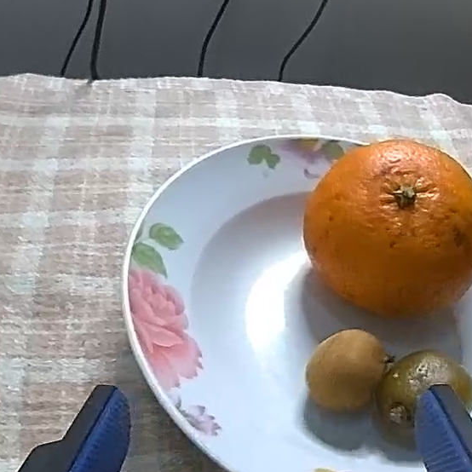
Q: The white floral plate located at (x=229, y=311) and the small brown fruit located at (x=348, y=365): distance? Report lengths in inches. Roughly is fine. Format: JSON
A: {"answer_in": 2}
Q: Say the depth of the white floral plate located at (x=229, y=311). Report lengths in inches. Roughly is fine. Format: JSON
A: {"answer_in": 8}
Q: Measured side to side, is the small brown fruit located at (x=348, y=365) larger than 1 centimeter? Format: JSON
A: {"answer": true}
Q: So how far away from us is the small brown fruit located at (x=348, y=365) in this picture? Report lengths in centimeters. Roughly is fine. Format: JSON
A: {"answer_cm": 17}
